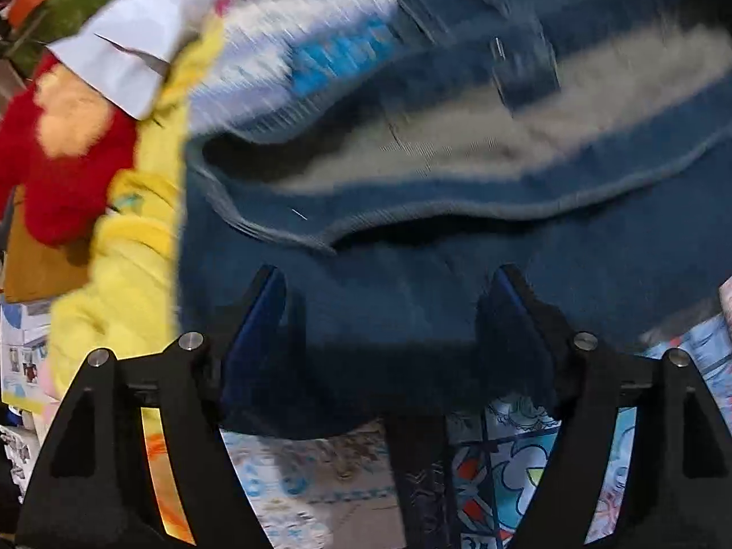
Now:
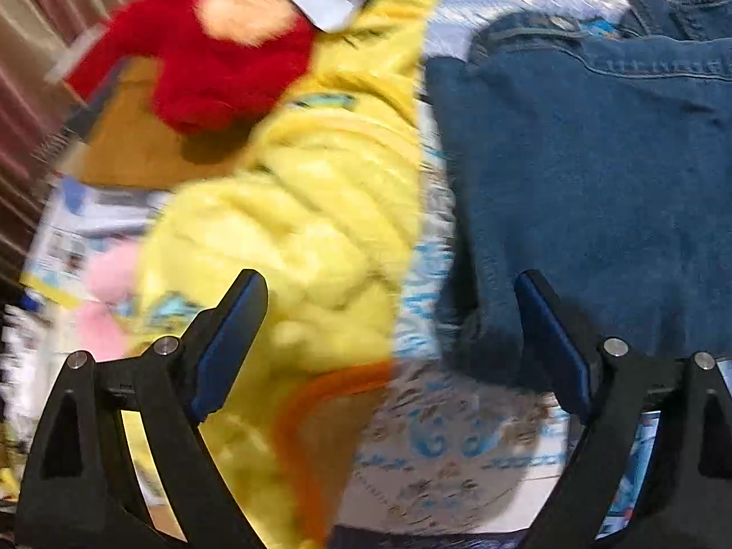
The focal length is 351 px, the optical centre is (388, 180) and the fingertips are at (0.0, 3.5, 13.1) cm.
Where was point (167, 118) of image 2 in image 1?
[41, 239]
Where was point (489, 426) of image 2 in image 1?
[302, 468]
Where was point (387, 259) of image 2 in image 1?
[159, 347]
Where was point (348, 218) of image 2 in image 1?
[131, 318]
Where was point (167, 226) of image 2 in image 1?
[51, 338]
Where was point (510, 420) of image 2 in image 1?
[324, 460]
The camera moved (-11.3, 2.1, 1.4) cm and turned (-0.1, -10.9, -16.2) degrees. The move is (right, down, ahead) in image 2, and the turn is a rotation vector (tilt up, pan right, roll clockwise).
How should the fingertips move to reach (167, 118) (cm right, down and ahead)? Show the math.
Match in image 1: (41, 239)
Lens distortion: too large to triangulate
Estimated depth: about 27.3 cm
Right of the camera: about -20.3 cm
Down from the camera: about -5.7 cm
Offset = (right, down, depth) - fingertips = (-20.3, -5.7, 27.3) - (0.0, 3.5, 13.1) = (-20.3, -9.2, 14.2) cm
Between the fingers? no
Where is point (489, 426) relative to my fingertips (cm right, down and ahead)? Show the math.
Match in image 1: (302, 468)
Lens distortion: too large to triangulate
Estimated depth: about 13.6 cm
Right of the camera: about 5.0 cm
Down from the camera: about 12.1 cm
Offset = (right, down, depth) - fingertips = (5.0, 12.1, 13.6) - (0.0, 3.5, 13.1) = (5.0, 8.6, 0.5) cm
Between the fingers? no
